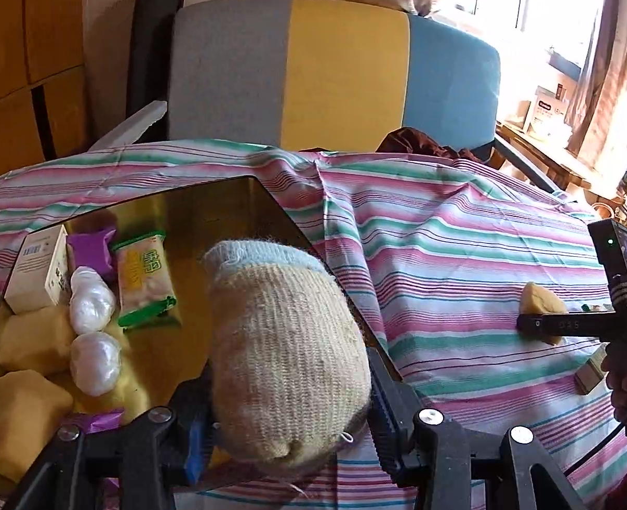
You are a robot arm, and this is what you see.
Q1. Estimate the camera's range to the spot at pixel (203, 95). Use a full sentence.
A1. The estimated depth of the spot at pixel (203, 95) from the camera is 87.3cm.

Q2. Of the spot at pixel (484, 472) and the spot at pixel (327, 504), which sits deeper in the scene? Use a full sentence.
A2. Of the spot at pixel (484, 472) and the spot at pixel (327, 504), the more distant from the viewpoint is the spot at pixel (327, 504).

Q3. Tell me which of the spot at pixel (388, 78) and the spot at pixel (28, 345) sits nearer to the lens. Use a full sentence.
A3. Comparing how far the spot at pixel (388, 78) and the spot at pixel (28, 345) are from the camera, the nearer is the spot at pixel (28, 345).

